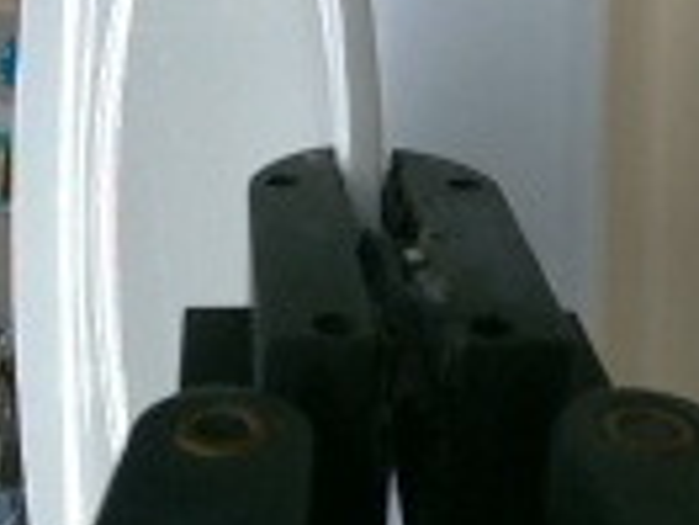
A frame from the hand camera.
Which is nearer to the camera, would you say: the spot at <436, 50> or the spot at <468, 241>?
spot at <468, 241>
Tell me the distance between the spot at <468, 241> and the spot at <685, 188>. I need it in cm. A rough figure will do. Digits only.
16
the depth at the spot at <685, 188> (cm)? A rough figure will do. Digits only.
24
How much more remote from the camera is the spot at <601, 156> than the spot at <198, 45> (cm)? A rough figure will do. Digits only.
6
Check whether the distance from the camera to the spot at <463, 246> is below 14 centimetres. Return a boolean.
true
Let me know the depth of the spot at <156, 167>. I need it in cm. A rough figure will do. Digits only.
21
